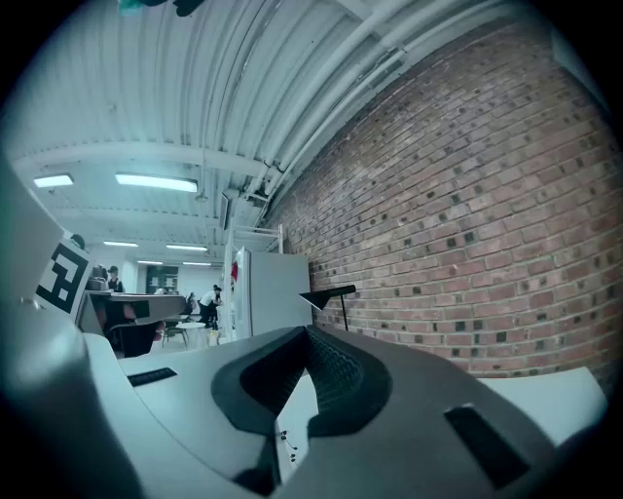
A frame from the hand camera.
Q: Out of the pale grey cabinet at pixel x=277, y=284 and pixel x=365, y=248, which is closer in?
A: pixel x=365, y=248
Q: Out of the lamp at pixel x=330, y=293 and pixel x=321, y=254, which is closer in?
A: the lamp at pixel x=330, y=293
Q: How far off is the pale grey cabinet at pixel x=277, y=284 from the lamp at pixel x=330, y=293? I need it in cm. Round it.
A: 45 cm
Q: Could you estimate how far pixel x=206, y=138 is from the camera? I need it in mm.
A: 1272 mm
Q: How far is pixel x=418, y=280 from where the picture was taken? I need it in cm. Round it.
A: 59 cm
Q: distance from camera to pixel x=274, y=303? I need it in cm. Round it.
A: 99 cm
